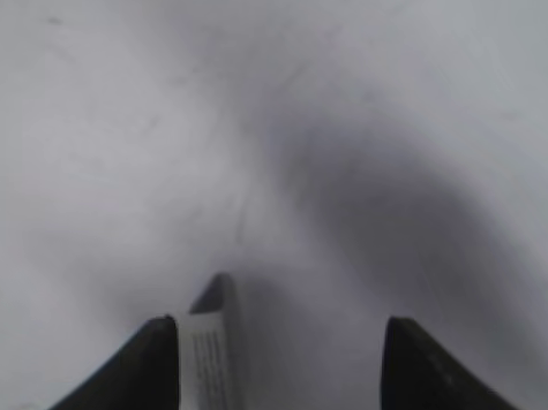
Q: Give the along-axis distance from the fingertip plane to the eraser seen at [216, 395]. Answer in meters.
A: 0.040 meters from the fingertips.
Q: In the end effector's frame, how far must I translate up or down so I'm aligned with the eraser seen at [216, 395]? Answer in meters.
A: Move the gripper 0.043 meters down.
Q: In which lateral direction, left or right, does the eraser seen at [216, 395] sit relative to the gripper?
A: I'd say left.
